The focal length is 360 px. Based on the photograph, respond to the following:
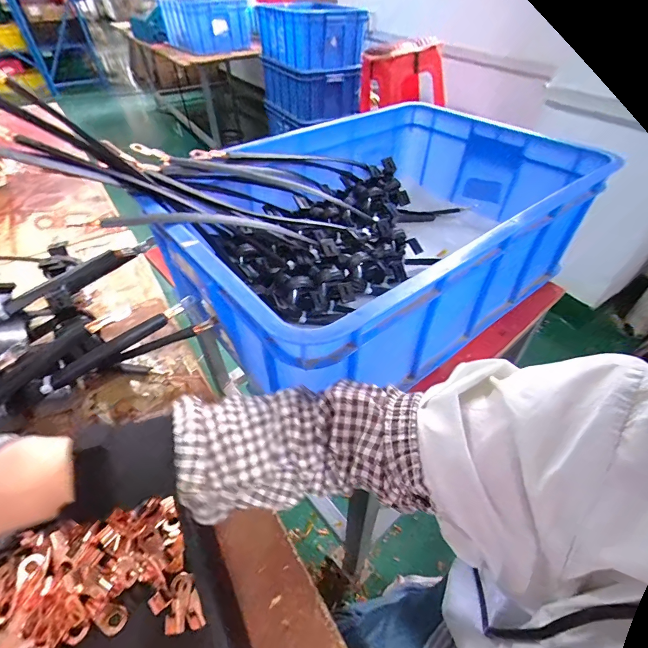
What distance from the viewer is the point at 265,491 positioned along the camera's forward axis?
27.2 cm

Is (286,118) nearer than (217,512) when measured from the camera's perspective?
No

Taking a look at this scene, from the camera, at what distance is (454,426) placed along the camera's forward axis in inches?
8.09

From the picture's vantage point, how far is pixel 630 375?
16.7cm

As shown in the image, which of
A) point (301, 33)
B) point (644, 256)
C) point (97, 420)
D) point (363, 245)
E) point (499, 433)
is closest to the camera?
point (499, 433)

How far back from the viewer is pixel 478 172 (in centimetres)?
71.0

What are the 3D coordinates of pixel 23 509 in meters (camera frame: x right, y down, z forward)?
(-0.176, 0.109, 0.211)

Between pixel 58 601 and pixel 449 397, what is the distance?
361mm

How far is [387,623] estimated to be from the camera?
1.515ft

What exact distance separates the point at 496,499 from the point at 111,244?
766 millimetres

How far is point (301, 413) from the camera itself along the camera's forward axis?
10.81 inches

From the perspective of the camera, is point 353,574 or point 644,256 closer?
point 353,574

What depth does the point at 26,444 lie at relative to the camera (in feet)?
0.756

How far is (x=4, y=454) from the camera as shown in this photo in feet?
0.726

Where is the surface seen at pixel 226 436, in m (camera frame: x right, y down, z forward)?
(-0.069, 0.079, 0.252)

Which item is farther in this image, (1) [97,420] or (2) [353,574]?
(2) [353,574]

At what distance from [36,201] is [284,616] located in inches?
38.42

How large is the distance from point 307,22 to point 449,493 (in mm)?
2657

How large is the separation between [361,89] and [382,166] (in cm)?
185.2

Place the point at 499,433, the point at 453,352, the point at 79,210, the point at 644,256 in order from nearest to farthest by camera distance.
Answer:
the point at 499,433 → the point at 453,352 → the point at 79,210 → the point at 644,256

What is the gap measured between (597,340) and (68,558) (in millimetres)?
1575

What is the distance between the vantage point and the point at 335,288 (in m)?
0.523

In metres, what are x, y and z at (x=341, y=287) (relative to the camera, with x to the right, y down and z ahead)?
(0.025, -0.053, 0.518)
